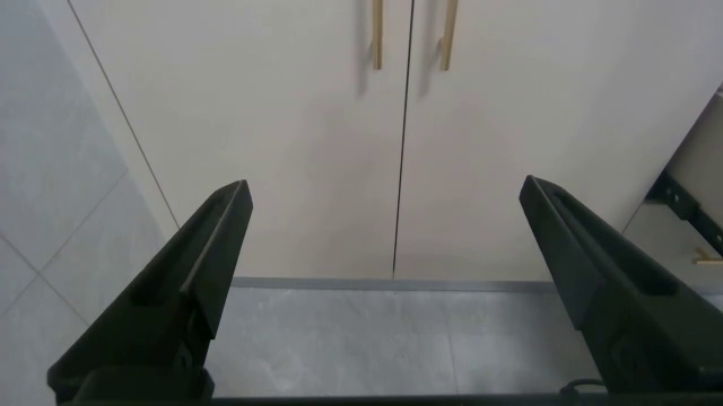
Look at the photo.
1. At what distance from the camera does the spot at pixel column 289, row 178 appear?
Maybe 597 mm.
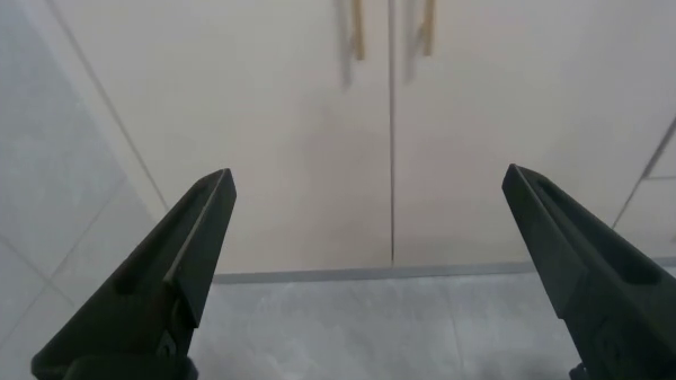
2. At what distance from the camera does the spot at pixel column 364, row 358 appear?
Maybe 751 mm.
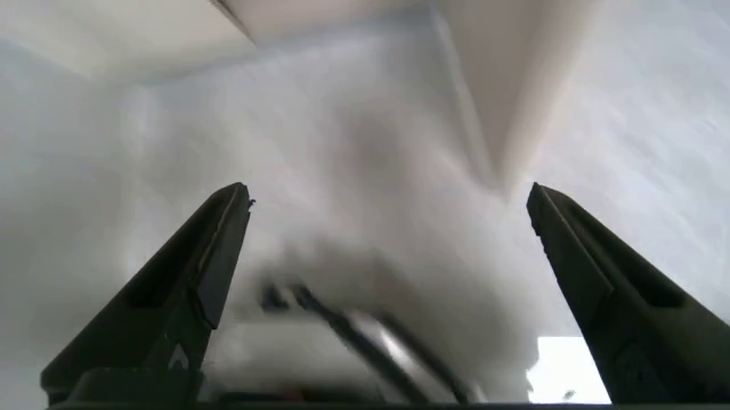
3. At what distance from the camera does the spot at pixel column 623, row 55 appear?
Maybe 665 mm.
